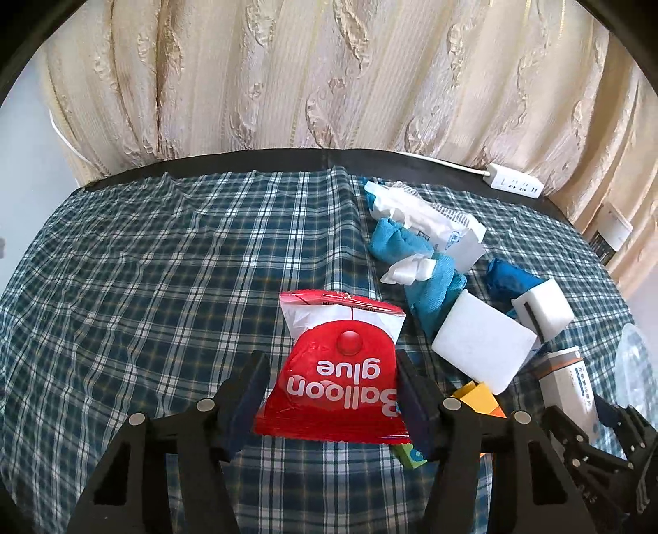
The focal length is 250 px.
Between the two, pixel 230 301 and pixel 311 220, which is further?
pixel 311 220

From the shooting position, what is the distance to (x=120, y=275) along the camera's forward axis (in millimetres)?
187

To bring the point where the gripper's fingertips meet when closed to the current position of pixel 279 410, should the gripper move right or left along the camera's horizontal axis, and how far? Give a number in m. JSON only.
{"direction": "left", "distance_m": 0.020}

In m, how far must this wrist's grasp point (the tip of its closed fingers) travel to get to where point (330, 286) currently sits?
0.068

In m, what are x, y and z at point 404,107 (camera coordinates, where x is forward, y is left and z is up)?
(0.318, -0.119, 0.290)

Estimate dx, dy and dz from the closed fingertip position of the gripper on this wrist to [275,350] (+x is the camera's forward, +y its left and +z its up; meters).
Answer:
(0.033, 0.037, -0.007)

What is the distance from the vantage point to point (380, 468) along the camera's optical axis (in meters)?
0.118

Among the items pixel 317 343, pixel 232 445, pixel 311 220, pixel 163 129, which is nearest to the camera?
pixel 232 445

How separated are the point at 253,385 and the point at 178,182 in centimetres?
34.6

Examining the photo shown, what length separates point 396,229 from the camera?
0.664 ft

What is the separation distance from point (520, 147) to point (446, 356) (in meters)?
0.508

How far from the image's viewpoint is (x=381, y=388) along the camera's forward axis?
94 millimetres

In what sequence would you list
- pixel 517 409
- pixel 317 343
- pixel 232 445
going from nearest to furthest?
pixel 232 445, pixel 317 343, pixel 517 409

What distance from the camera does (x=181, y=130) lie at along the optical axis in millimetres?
307

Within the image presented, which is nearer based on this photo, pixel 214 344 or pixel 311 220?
pixel 214 344

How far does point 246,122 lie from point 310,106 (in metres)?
0.103

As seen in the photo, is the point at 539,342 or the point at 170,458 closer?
the point at 170,458

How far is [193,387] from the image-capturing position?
0.456 ft

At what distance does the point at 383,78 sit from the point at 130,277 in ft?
1.371

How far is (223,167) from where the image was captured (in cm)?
32.8

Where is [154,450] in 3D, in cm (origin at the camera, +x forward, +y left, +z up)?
(5.1, 5.4, -4.9)

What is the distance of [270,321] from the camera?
0.583ft

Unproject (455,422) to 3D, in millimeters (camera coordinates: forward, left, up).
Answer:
(62, -38, -41)

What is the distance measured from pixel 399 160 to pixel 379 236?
0.832ft

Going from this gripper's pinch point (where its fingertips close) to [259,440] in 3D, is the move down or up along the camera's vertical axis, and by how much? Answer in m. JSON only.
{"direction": "down", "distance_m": 0.054}

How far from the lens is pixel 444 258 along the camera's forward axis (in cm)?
14.9

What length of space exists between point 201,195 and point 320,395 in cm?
29.4
